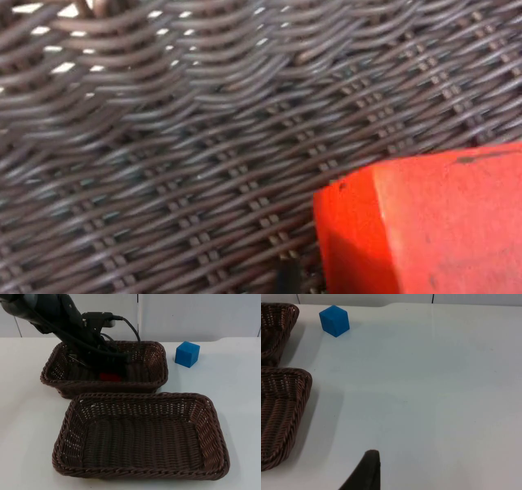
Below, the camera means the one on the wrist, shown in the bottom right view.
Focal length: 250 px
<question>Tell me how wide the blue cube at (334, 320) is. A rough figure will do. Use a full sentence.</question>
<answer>The real-world width of the blue cube at (334, 320) is close to 3 in.</answer>
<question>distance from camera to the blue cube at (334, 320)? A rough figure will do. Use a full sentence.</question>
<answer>The picture puts the blue cube at (334, 320) at a depth of 23 in.</answer>
